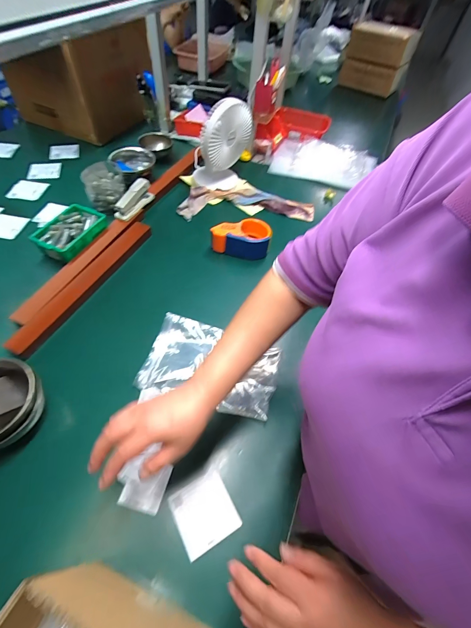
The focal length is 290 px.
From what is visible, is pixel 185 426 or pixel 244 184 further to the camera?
pixel 244 184

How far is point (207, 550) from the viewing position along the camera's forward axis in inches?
15.61

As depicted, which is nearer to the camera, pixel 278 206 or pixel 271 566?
pixel 271 566

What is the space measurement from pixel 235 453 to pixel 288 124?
1071 millimetres

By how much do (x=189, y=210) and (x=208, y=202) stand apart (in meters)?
0.06

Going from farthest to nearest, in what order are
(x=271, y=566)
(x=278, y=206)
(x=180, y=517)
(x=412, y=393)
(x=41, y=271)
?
1. (x=278, y=206)
2. (x=41, y=271)
3. (x=180, y=517)
4. (x=271, y=566)
5. (x=412, y=393)

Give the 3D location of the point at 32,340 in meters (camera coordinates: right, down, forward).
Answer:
(-0.377, 0.050, 0.545)

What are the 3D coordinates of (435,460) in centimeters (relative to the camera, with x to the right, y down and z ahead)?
(12.0, 8.8, 17.7)

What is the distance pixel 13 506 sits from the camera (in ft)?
1.58

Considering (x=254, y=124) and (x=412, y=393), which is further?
(x=254, y=124)

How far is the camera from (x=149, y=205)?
793 millimetres

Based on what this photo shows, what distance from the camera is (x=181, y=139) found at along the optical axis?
1002mm

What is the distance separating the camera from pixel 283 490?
0.45 metres

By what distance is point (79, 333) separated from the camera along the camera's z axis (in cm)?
61.8

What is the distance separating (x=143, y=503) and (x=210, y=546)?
111 millimetres

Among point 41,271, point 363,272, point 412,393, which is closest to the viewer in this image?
point 412,393

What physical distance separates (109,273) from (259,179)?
0.56 metres

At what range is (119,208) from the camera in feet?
2.36

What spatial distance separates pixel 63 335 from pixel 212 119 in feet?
1.94

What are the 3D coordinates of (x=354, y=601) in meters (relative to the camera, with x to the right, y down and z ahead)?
(0.106, 0.255, 0.260)

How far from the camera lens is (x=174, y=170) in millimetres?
861

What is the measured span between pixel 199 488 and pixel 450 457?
1.194 feet

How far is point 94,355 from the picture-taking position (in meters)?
0.65
